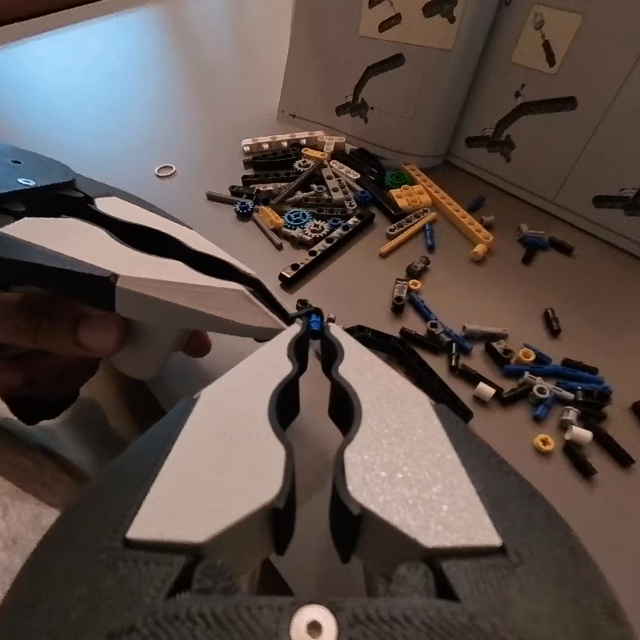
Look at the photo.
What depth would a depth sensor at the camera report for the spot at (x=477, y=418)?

roughly 18.7cm

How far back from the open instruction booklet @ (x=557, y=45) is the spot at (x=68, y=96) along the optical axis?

roughly 17.6cm

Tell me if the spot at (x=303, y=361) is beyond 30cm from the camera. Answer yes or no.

no

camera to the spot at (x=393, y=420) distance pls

roughly 8.7cm

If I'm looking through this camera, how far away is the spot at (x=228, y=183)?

roughly 32.2cm

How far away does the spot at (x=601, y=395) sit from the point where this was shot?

roughly 18.5cm

